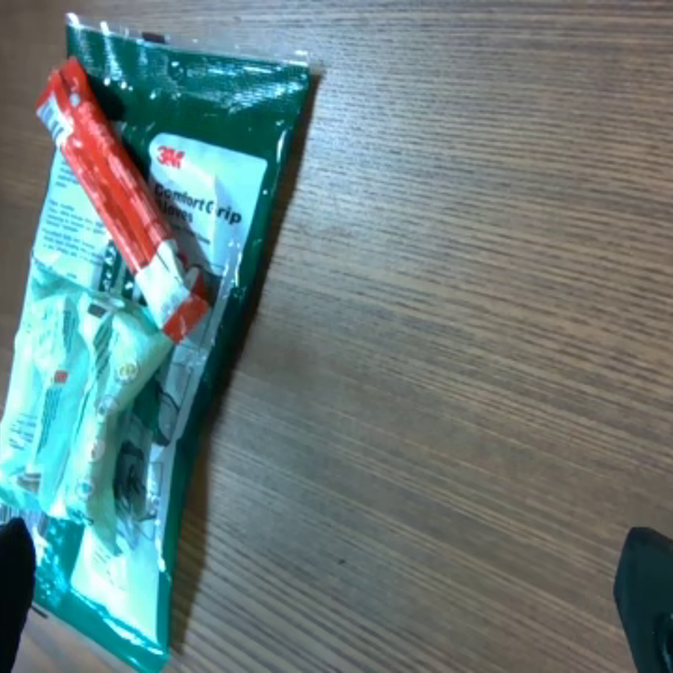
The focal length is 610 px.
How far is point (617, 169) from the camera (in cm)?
19.5
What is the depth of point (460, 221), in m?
0.221
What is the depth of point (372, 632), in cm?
24.9
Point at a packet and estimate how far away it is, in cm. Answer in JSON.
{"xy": [200, 109], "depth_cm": 26.8}
